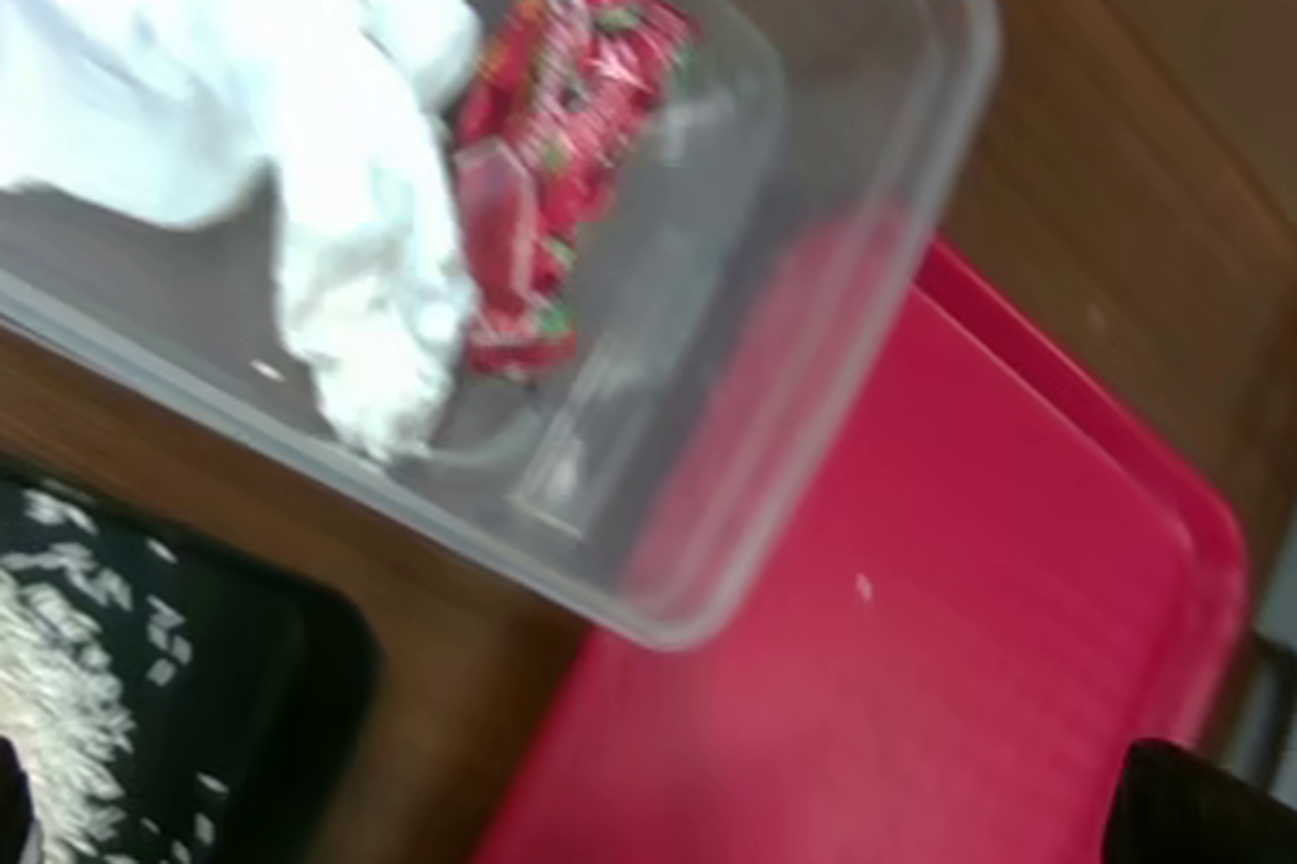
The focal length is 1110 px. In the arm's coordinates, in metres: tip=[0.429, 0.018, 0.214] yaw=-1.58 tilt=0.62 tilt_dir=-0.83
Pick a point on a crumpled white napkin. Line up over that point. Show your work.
Crumpled white napkin: at (220, 25)
Spot straight below the gripper: (181, 487)
Gap right in the picture ≈ 0.004 m
Gap up in the picture ≈ 0.114 m
Picture right, in the arm's axes = (cos(yaw), sin(yaw)) = (cos(-1.58), sin(-1.58)) = (-0.009, -1.000)
Picture up, in the arm's axes = (-sin(yaw), cos(yaw)) = (1.000, -0.009)
Move = gap right × picture right + gap up × picture up = 0.004 × (-0.009, -1.000) + 0.114 × (1.000, -0.009) = (0.114, -0.005) m
Goal = tip + move = (0.429, 0.018) + (0.114, -0.005) = (0.543, 0.013) m
Length of the move = √(0.114² + (-0.005)²) = 0.114 m
Lined up before moving (within 0.02 m)? 0.114 ≥ 0.02, so no
